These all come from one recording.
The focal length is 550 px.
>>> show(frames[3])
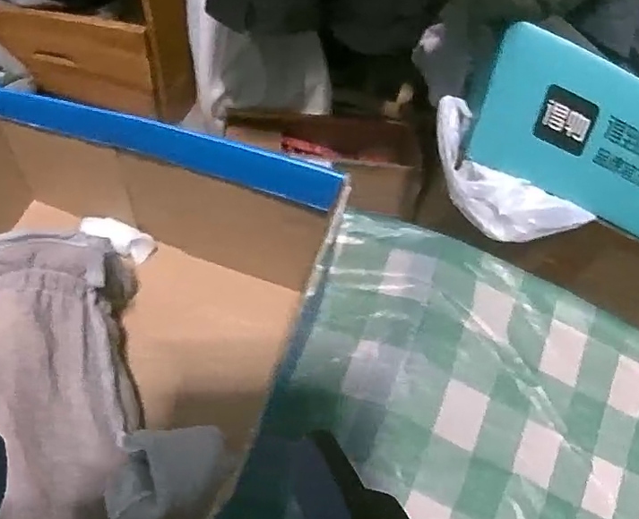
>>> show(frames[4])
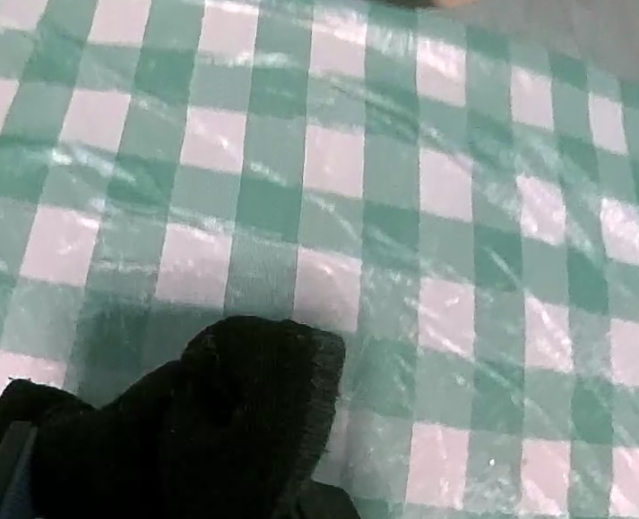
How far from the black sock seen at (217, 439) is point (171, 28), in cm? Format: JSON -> {"answer_cm": 24.3}
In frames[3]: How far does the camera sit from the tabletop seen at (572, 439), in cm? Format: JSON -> {"answer_cm": 30.9}
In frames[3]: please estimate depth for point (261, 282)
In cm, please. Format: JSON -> {"answer_cm": 33.5}
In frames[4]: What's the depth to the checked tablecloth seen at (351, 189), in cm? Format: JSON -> {"answer_cm": 26.5}
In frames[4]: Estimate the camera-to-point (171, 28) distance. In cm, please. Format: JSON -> {"answer_cm": 27.0}
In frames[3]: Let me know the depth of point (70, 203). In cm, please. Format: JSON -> {"answer_cm": 33.8}
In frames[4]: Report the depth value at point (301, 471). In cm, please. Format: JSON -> {"answer_cm": 9.4}
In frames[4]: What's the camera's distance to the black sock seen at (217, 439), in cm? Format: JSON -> {"answer_cm": 9.2}
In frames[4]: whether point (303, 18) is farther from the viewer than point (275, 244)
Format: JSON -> {"answer": true}
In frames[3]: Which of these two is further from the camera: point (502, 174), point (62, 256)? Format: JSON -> {"answer": "point (502, 174)"}
